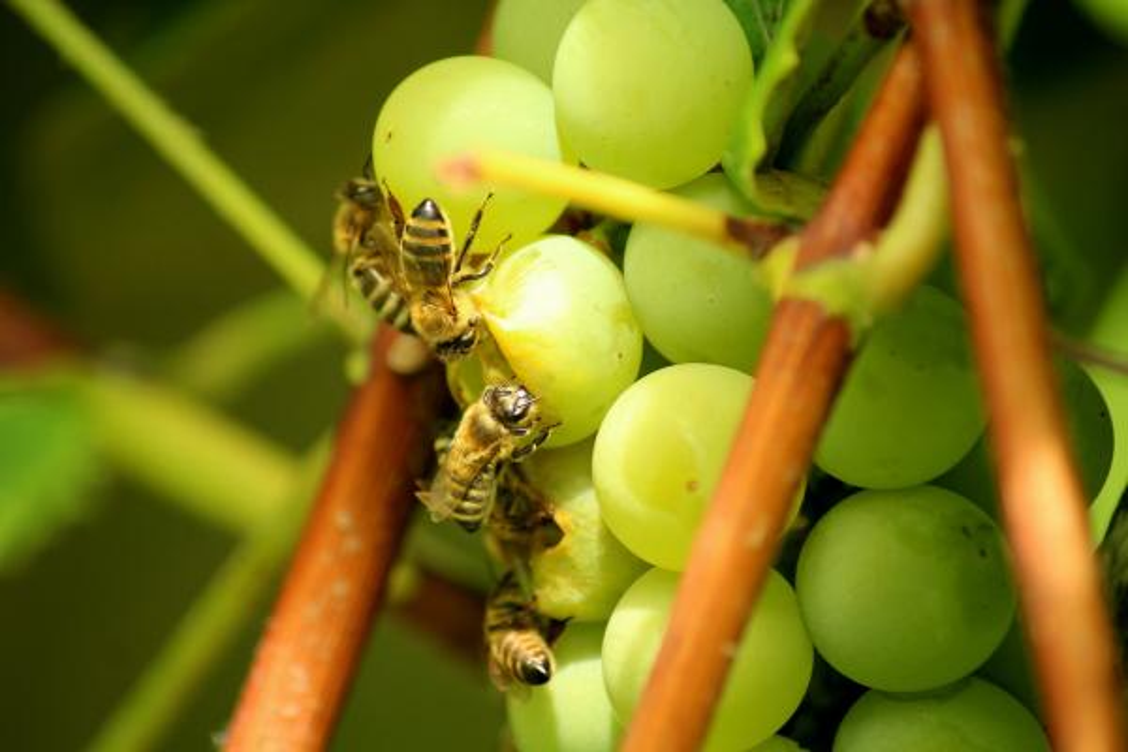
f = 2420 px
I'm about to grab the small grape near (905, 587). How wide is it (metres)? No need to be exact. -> ~0.02 m
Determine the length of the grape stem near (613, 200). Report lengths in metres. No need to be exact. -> ~0.03 m
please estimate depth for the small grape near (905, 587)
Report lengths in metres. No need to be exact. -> ~0.20 m
